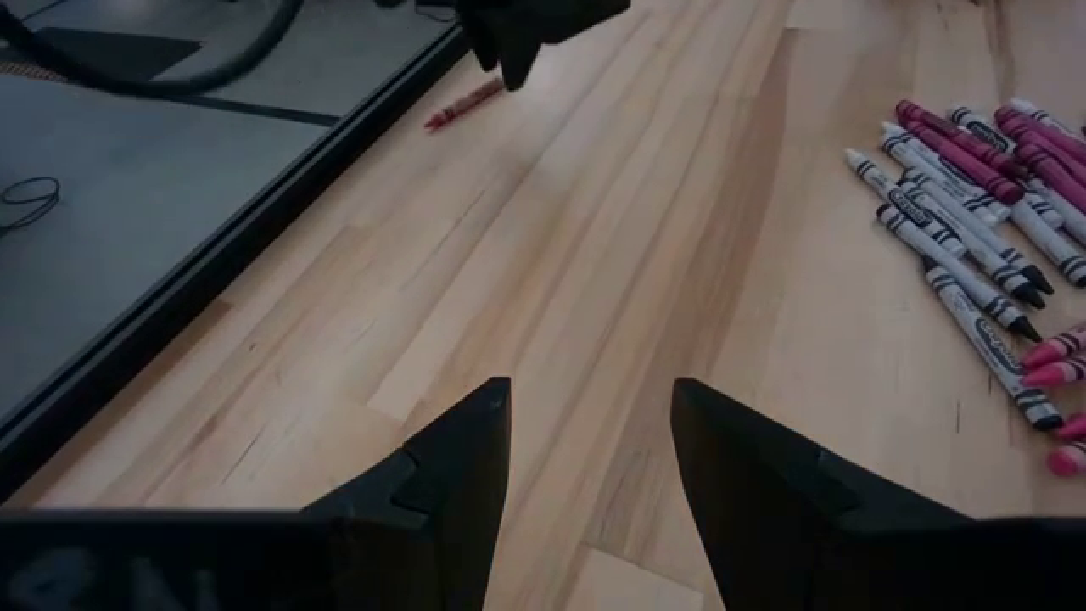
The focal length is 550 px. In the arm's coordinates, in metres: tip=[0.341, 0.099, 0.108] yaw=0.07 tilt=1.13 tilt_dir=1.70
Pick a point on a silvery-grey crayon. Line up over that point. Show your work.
Silvery-grey crayon: at (1035, 406)
Spot straight below the gripper: (619, 589)
Gap right in the image ≈ 0.159 m
Gap up in the image ≈ 0.054 m
Image right, in the arm's axes = (cos(yaw), sin(yaw)) = (cos(0.07), sin(0.07)) = (0.998, 0.070)
Image up, in the arm's axes = (-sin(yaw), cos(yaw)) = (-0.070, 0.998)
Move = gap right × image right + gap up × image up = 0.159 × (0.998, 0.070) + 0.054 × (-0.070, 0.998) = (0.155, 0.065) m
Target = tip + move = (0.341, 0.099) + (0.155, 0.065) = (0.496, 0.164) m
Length of the move = √(0.155² + 0.065²) = 0.168 m
Already lined up (within 0.02 m)? 0.168 ≥ 0.02, so no
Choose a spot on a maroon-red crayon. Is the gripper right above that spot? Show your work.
Maroon-red crayon: at (986, 177)
Spot straight below the gripper: (619, 589)
Gap right in the image ≈ 0.201 m
Gap up in the image ≈ 0.176 m
Image right, in the arm's axes = (cos(yaw), sin(yaw)) = (cos(0.07), sin(0.07)) = (0.998, 0.070)
Image up, in the arm's axes = (-sin(yaw), cos(yaw)) = (-0.070, 0.998)
Move = gap right × image right + gap up × image up = 0.201 × (0.998, 0.070) + 0.176 × (-0.070, 0.998) = (0.188, 0.190) m
Target = tip + move = (0.341, 0.099) + (0.188, 0.190) = (0.529, 0.289) m
Length of the move = √(0.188² + 0.190²) = 0.267 m
Lined up (within 0.02 m)? 0.267 ≥ 0.02, so no
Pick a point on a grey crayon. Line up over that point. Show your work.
Grey crayon: at (891, 194)
Spot straight below the gripper: (619, 589)
Gap right in the image ≈ 0.158 m
Gap up in the image ≈ 0.179 m
Image right, in the arm's axes = (cos(yaw), sin(yaw)) = (cos(0.07), sin(0.07)) = (0.998, 0.070)
Image up, in the arm's axes = (-sin(yaw), cos(yaw)) = (-0.070, 0.998)
Move = gap right × image right + gap up × image up = 0.158 × (0.998, 0.070) + 0.179 × (-0.070, 0.998) = (0.145, 0.190) m
Target = tip + move = (0.341, 0.099) + (0.145, 0.190) = (0.486, 0.289) m
Length of the move = √(0.145² + 0.190²) = 0.239 m
Already lined up (within 0.02 m)? 0.239 ≥ 0.02, so no
